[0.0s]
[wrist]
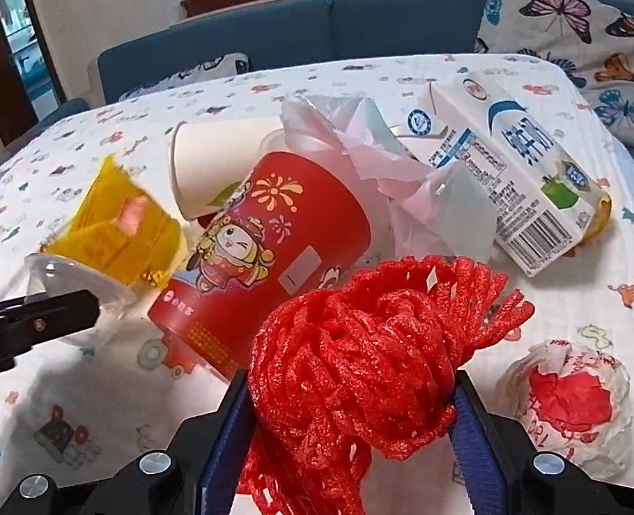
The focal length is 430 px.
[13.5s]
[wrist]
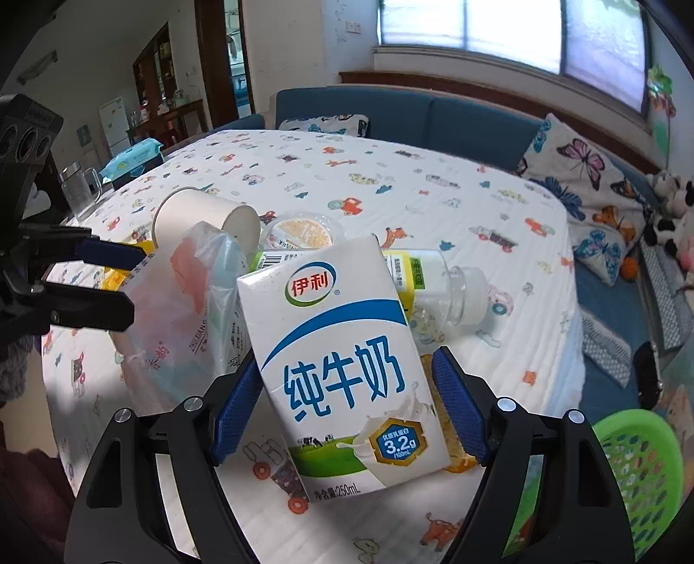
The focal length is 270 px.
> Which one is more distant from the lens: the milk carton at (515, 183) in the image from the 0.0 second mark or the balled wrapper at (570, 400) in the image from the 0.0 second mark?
The milk carton
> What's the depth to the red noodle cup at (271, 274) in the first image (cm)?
~18.9cm
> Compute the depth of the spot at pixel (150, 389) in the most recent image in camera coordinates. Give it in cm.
~8.6cm
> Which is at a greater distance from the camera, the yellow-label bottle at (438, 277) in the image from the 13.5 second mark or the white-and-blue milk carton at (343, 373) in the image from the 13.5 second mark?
The yellow-label bottle
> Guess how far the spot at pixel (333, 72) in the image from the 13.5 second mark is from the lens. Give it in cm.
~134.4cm
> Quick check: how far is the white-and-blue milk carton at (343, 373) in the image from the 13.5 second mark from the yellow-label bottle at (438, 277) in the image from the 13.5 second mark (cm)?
~8.7cm
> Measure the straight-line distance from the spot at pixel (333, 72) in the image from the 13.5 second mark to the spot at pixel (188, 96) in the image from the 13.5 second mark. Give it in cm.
~206.4cm
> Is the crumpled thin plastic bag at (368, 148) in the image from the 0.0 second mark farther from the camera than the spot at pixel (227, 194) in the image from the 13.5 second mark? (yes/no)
No
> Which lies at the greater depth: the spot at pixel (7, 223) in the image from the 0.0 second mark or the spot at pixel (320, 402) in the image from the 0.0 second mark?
The spot at pixel (7, 223) in the image from the 0.0 second mark
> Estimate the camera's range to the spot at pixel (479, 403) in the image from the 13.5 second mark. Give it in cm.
~7.3cm
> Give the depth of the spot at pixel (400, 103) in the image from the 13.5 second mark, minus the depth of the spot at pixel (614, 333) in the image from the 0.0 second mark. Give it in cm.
88.1cm
